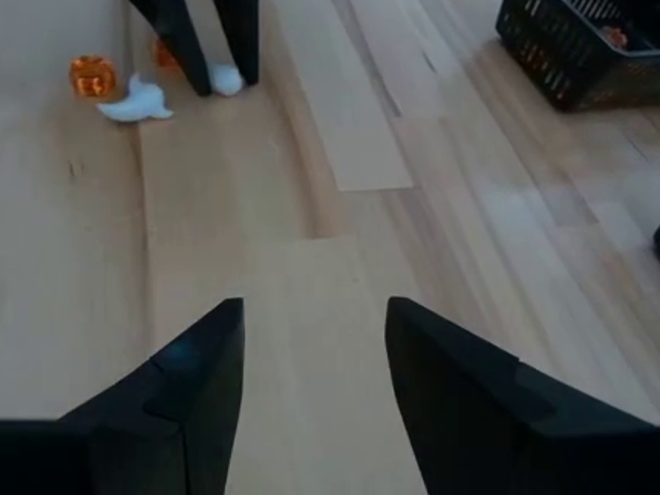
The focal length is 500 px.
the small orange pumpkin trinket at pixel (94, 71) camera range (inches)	10
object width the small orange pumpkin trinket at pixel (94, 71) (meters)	0.02
